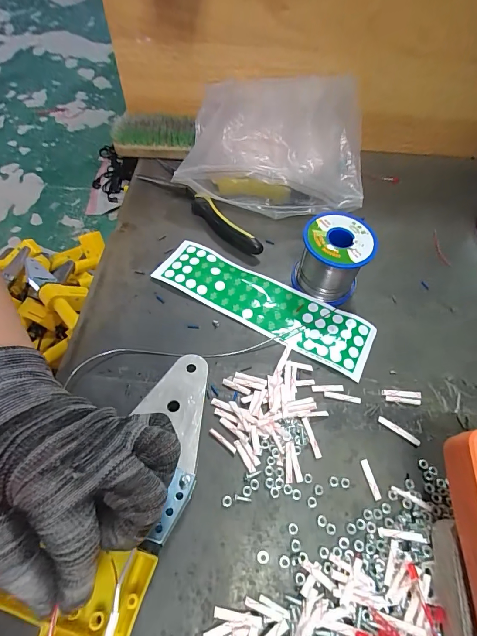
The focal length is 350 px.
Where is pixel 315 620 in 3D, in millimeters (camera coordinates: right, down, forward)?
(48, 187, 215)

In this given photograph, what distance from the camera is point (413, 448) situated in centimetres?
27.9

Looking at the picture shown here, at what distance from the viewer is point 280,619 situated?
21.7cm

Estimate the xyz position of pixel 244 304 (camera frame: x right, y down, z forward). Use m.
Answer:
(0.006, -0.014, 0.342)

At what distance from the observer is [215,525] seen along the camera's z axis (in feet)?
0.80

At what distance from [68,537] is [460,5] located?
54.3cm

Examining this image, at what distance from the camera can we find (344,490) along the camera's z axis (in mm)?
262

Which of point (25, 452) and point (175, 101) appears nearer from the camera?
point (25, 452)

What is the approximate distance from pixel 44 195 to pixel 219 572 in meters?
1.74

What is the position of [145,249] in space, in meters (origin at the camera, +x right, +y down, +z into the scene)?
(-0.102, -0.075, 0.378)

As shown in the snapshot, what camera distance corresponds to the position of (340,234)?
0.32 meters

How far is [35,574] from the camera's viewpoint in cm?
17.5

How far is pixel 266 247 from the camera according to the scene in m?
0.38

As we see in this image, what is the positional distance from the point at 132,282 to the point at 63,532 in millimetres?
237

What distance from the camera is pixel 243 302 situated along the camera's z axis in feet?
1.12

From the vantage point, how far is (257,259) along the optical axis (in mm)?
374

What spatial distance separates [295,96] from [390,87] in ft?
0.40

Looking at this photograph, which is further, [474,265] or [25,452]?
[474,265]

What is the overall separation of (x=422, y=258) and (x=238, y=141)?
24.2 centimetres

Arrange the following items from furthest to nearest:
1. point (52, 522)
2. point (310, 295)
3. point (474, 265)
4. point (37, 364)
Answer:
1. point (474, 265)
2. point (310, 295)
3. point (37, 364)
4. point (52, 522)

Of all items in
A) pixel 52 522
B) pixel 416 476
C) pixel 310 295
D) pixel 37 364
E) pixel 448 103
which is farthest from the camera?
pixel 448 103

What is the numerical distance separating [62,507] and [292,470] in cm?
16.2

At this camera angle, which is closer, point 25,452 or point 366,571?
point 25,452
